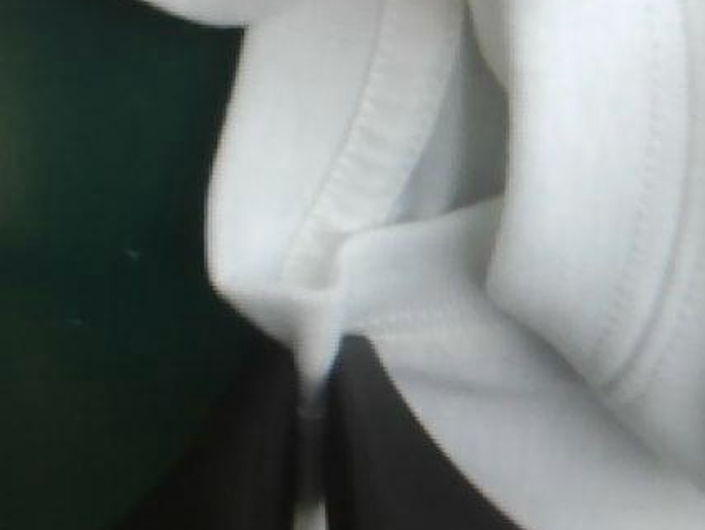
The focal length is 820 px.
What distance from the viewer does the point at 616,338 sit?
122mm

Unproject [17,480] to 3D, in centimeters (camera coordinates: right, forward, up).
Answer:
(-4.9, 12.3, -3.1)

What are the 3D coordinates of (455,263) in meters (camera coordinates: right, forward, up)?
(0.015, 0.118, 0.000)

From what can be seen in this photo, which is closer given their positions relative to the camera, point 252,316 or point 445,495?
point 445,495

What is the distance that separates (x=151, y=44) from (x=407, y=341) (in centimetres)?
5.5

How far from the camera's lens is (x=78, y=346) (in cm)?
11.7

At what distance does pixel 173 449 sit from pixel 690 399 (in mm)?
77

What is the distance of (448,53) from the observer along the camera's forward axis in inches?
4.31

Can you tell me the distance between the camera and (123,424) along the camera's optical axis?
0.122 metres

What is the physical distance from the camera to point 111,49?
101 millimetres

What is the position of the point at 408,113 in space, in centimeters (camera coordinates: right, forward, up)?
(0.8, 11.1, 2.1)

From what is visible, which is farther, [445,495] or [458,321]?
[458,321]

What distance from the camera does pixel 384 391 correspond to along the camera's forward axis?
0.100 m

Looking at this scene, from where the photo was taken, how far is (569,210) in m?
0.113

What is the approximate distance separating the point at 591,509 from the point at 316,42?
3.49 inches

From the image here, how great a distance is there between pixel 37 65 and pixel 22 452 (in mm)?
57

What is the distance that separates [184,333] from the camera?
0.118m

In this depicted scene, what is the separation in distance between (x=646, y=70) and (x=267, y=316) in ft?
0.203

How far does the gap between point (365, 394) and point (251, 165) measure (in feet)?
0.111

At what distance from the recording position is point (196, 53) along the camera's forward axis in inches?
4.06
